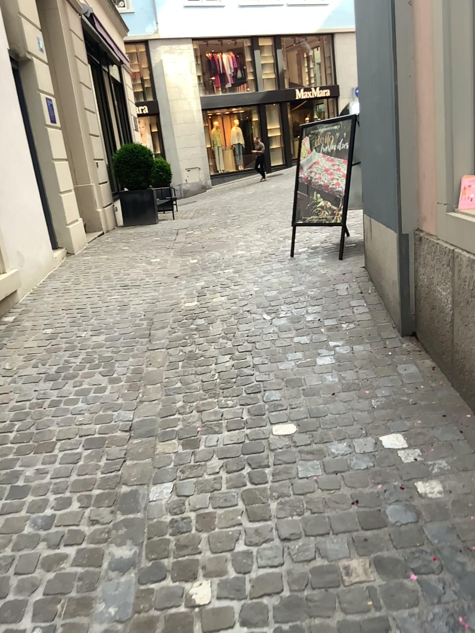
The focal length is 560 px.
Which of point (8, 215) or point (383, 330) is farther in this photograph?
point (8, 215)

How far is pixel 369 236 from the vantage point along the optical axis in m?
3.93

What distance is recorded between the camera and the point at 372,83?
3302 mm

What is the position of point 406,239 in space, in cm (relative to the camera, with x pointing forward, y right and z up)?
(315, 94, 43)

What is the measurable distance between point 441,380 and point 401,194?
3.47 ft

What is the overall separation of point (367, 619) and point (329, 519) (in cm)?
42

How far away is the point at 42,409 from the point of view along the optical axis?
118 inches

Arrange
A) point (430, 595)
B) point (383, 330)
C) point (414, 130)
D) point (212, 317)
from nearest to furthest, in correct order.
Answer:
point (430, 595) < point (414, 130) < point (383, 330) < point (212, 317)

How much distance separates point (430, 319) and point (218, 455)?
128cm

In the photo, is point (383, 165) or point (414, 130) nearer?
point (414, 130)

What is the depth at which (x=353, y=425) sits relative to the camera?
2.52 metres

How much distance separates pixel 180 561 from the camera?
1.92 m

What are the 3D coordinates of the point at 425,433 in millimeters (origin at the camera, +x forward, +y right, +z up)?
(2387, 796, -497)

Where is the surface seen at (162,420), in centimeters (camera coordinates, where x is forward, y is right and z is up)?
(279, -37, -51)

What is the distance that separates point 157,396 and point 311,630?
5.31ft

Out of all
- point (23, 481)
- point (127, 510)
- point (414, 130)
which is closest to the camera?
point (127, 510)

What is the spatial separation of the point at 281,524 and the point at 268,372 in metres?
1.18

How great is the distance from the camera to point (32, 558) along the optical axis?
1.99 metres

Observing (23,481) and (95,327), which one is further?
(95,327)

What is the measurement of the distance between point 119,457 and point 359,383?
1.23 meters

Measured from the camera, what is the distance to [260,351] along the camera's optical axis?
3.37 meters

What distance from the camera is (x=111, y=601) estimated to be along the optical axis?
70.8 inches

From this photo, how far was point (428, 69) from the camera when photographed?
2667 mm
